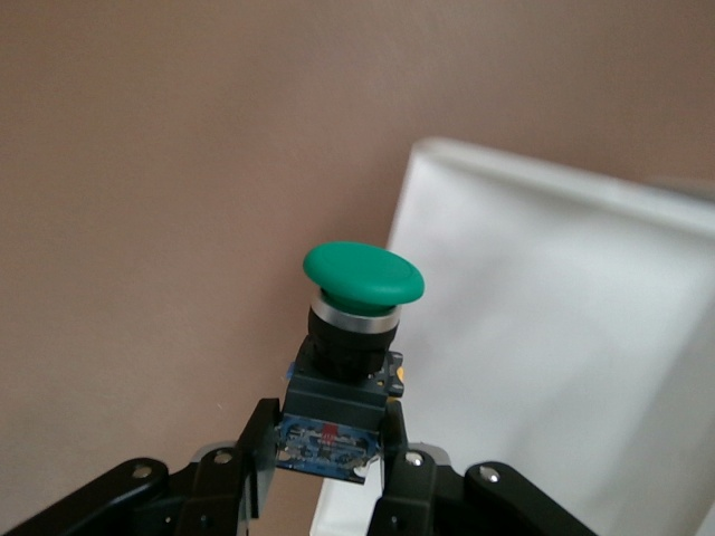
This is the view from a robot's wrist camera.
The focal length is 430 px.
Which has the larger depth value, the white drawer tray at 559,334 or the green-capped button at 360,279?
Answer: white drawer tray
